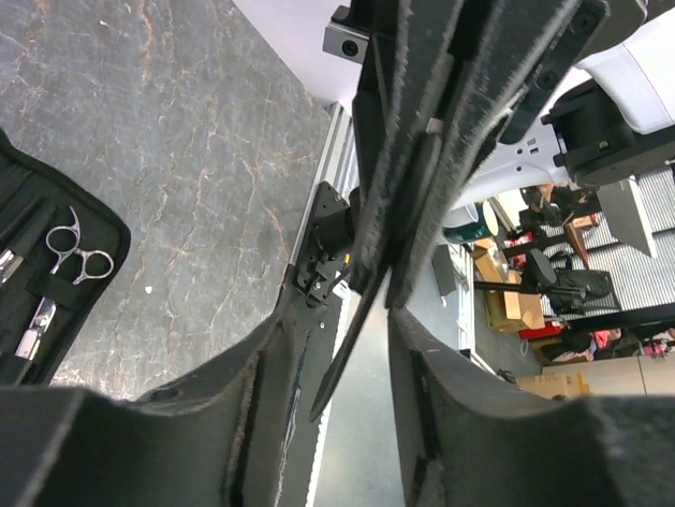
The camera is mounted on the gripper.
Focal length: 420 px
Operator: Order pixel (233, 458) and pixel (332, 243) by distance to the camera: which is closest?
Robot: pixel (233, 458)
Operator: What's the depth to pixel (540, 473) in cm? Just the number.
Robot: 3.9
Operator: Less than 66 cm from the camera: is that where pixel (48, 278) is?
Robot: Yes
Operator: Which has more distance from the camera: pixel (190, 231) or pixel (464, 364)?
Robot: pixel (190, 231)
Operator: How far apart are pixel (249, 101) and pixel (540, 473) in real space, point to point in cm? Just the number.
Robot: 62.5
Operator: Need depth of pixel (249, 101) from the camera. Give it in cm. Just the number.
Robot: 59.9
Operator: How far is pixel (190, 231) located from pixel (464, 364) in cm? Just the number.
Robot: 42.0
